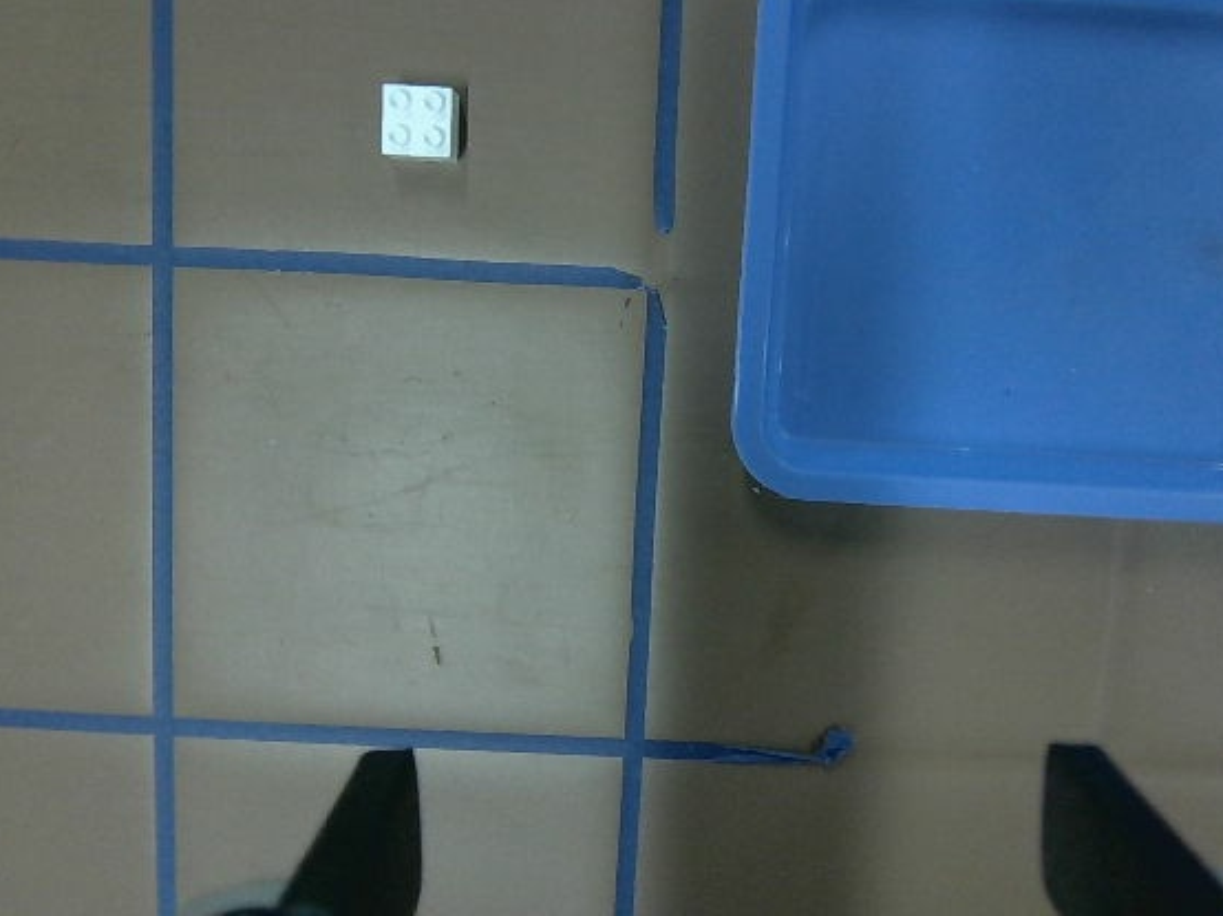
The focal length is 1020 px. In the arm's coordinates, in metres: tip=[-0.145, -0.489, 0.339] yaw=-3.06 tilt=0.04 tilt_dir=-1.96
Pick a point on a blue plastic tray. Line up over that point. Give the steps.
Blue plastic tray: pixel (1051, 230)
Where the gripper would land: (675, 451)
Error right in the picture ≈ 0.185 m
Error up in the picture ≈ 0.104 m
Picture right, in the arm's axes = (cos(yaw), sin(yaw)) = (cos(-3.06), sin(-3.06)) = (-0.997, -0.082)
Picture up, in the arm's axes = (-sin(yaw), cos(yaw)) = (0.082, -0.997)
Move = error right · picture right + error up · picture up = 0.185 · (-0.997, -0.082) + 0.104 · (0.082, -0.997) = (-0.176, -0.119) m
Target = tip + move = (-0.145, -0.489) + (-0.176, -0.119) = (-0.321, -0.608) m
Length of the move = √((-0.176)² + (-0.119)²) = 0.212 m
Lined up before moving (within 0.02 m)? 0.212 ≥ 0.02, so no
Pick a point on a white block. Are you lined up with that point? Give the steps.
White block: pixel (418, 111)
Where the gripper would land: (675, 451)
Error right in the picture ≈ -0.116 m
Error up in the picture ≈ 0.164 m
Picture right, in the arm's axes = (cos(yaw), sin(yaw)) = (cos(-3.06), sin(-3.06)) = (-0.997, -0.082)
Picture up, in the arm's axes = (-sin(yaw), cos(yaw)) = (0.082, -0.997)
Move = error right · picture right + error up · picture up = -0.116 · (-0.997, -0.082) + 0.164 · (0.082, -0.997) = (0.129, -0.154) m
Target = tip + move = (-0.145, -0.489) + (0.129, -0.154) = (-0.016, -0.643) m
Length of the move = √(0.129² + (-0.154)²) = 0.201 m
Lined up (within 0.02 m)? 0.201 ≥ 0.02, so no
